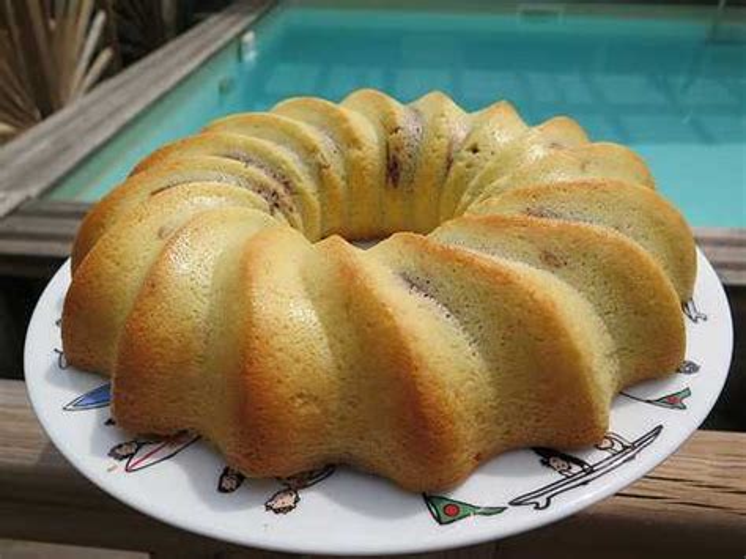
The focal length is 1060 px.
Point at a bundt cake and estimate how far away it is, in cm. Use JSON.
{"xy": [397, 312], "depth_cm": 36.8}
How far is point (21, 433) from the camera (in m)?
0.463
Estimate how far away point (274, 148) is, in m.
0.495
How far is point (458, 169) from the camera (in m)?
0.509
